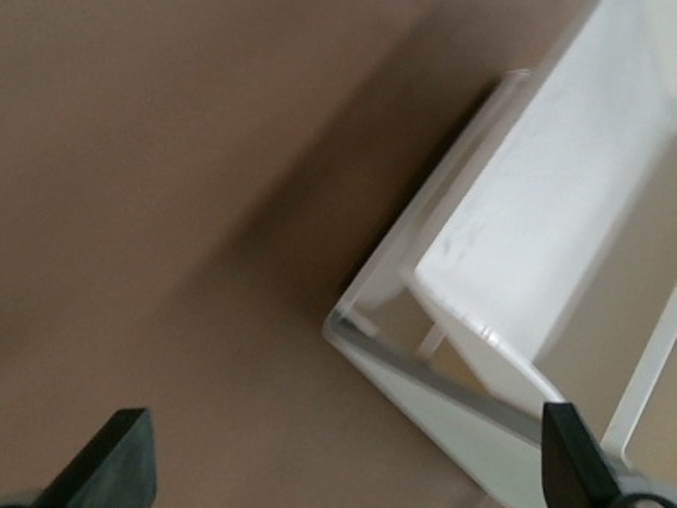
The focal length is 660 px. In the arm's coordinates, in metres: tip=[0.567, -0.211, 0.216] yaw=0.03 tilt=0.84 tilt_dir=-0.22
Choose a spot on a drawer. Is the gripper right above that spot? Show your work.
Drawer: at (574, 197)
Where the gripper would land: (23, 217)
Gap right in the image ≈ 0.272 m
Gap up in the image ≈ -0.027 m (as if seen from straight overhead; perspective puts the point's pixel above the landing spot)
Image right, in the arm's axes = (cos(yaw), sin(yaw)) = (cos(0.03), sin(0.03)) = (1.000, 0.030)
Image up, in the arm's axes = (-sin(yaw), cos(yaw)) = (-0.030, 1.000)
Move = gap right × image right + gap up × image up = 0.272 × (1.000, 0.030) + (-0.027) × (-0.030, 1.000) = (0.273, -0.019) m
Target = tip + move = (0.567, -0.211) + (0.273, -0.019) = (0.840, -0.230) m
Distance to move = √(0.273² + (-0.019)²) = 0.274 m
Lined up (within 0.02 m)? 0.274 ≥ 0.02, so no
